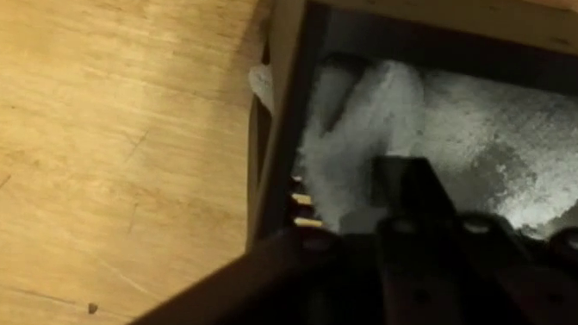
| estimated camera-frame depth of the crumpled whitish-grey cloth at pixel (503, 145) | 7 in. |
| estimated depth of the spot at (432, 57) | 6 in. |
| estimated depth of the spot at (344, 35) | 5 in. |
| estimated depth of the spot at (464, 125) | 7 in. |
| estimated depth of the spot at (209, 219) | 12 in. |
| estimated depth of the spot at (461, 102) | 7 in. |
